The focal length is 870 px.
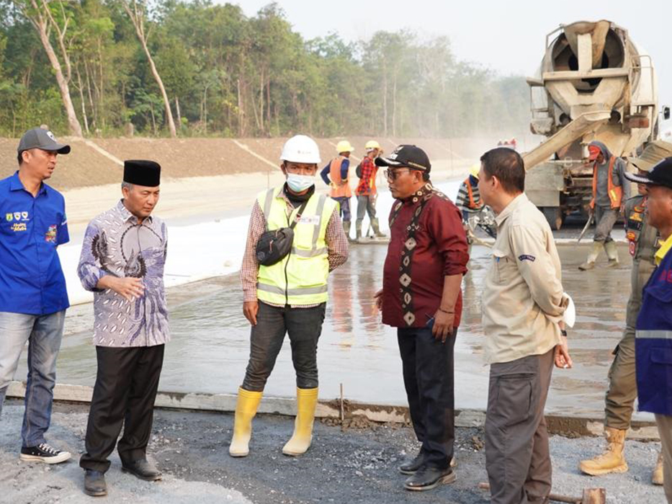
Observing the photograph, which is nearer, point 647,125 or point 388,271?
point 388,271

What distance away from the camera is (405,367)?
5030mm

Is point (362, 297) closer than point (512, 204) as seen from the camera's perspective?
No

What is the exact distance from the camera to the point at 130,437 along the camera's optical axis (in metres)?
4.92

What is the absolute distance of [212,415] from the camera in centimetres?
605

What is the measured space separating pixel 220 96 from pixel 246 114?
3668 millimetres

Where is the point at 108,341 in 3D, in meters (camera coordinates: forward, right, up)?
(4.73, -1.25, -0.49)

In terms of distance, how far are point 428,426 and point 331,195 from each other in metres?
11.9

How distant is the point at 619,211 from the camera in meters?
12.3

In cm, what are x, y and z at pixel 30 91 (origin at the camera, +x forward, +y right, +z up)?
(4127, -1463, 771)

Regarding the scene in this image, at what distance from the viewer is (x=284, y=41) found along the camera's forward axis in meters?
56.7

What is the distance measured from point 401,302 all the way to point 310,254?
685 millimetres

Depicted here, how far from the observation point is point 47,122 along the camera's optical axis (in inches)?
1455

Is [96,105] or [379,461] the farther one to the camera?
[96,105]

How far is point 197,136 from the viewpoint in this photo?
154 feet

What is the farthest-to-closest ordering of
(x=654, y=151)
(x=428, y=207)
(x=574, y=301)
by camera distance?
(x=574, y=301) → (x=654, y=151) → (x=428, y=207)

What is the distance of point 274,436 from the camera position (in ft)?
18.3

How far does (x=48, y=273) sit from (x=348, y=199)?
1179cm

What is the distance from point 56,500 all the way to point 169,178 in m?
31.4

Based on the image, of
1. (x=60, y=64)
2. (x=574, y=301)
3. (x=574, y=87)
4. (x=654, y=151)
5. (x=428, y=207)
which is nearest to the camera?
(x=428, y=207)

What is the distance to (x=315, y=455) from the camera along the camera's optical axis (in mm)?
5233

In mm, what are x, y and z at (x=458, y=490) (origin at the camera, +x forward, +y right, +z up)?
(4697, 657, -1283)

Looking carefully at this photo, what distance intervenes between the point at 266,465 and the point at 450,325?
1.38 metres
